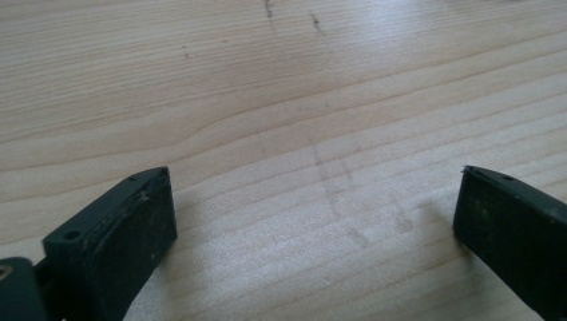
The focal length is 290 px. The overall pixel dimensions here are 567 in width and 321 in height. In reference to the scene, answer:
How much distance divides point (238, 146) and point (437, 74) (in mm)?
90

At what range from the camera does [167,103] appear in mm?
117

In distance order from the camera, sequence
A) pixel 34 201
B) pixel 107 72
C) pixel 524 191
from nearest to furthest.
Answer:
pixel 524 191, pixel 34 201, pixel 107 72

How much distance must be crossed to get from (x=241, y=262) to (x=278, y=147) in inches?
1.66

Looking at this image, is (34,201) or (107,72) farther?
(107,72)

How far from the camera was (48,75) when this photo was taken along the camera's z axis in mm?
123

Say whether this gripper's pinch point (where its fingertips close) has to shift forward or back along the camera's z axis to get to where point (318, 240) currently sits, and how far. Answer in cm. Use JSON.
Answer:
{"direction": "back", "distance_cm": 2.0}

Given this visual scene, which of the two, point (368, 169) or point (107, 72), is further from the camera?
point (107, 72)

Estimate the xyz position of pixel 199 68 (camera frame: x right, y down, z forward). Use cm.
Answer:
(-3.6, -3.9, 12.5)

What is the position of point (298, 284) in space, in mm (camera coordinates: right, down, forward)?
(5, 37, 87)

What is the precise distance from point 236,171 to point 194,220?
0.02 m

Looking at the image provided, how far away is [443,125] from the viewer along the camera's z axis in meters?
0.11

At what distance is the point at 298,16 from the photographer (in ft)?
0.46

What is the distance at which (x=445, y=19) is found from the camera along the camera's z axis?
139 mm

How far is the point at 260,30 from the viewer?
0.445 feet

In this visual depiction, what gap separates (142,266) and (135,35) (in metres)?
0.11

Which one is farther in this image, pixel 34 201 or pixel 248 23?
pixel 248 23

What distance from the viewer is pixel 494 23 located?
137 mm

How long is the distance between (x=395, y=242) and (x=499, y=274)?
1.09 inches

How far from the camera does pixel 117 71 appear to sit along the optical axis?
124 millimetres

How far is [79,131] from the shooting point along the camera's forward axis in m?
0.11

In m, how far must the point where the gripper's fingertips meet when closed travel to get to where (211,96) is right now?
0.05

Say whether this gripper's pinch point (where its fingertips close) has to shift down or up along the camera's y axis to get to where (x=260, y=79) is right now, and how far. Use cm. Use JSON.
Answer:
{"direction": "up", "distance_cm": 4.1}

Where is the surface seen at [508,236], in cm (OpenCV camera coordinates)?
(5.4, 1.8, 6.8)

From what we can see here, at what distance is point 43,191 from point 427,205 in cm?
13.2

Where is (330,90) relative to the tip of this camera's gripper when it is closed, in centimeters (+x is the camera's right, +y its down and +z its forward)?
(0.9, -3.5, 0.7)

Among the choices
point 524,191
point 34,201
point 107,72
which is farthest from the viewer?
point 107,72
